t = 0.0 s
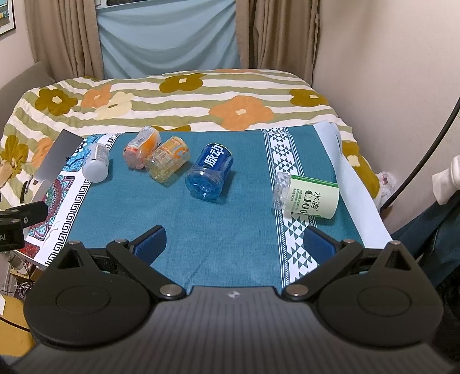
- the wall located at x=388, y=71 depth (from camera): 65.3 cm
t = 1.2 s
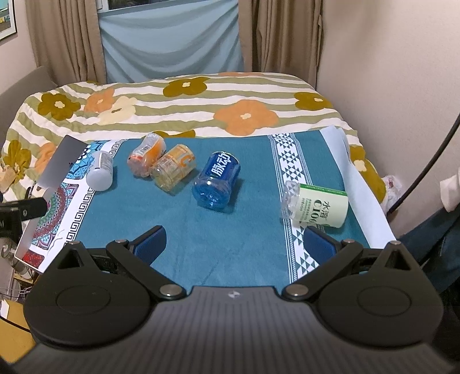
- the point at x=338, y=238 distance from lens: 32.0 cm
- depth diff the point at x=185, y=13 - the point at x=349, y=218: 85.6 cm
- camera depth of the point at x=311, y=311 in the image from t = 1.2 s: 4.6 cm
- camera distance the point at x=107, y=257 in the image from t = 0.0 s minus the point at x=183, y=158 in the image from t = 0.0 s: -33.3 cm
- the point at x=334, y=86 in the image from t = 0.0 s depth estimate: 112.7 cm
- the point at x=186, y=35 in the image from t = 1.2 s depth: 131.9 cm
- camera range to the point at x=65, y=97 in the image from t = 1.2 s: 105.7 cm
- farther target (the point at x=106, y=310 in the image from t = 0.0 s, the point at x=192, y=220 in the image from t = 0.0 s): the point at x=192, y=220 in the image from t = 0.0 s
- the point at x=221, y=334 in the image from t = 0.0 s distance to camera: 4.0 cm
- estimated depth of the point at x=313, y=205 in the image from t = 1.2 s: 30.8 cm
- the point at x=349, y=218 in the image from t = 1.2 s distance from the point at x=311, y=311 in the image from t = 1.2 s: 34.7 cm
